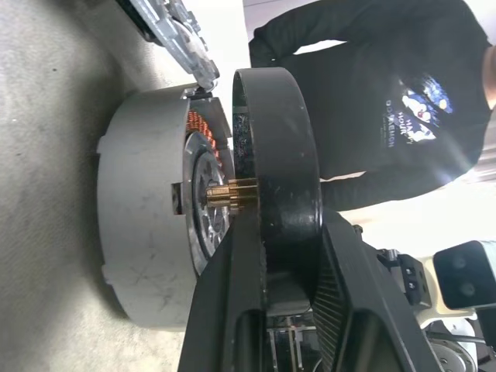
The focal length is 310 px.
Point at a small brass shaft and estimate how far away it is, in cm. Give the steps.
Pixel: (235, 195)
Edge pixels: (231, 180), (232, 211)
Apparent span = √((232 − 231)² + (211 − 180)²) = 31 px
True span ≈ 1.2 cm
Depth = focal length × true span ÷ apparent span = 310 × 1.2 ÷ 31 = 12.0 cm
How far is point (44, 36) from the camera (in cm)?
9.2
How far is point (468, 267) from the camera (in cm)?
21.3
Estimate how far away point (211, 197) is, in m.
0.12
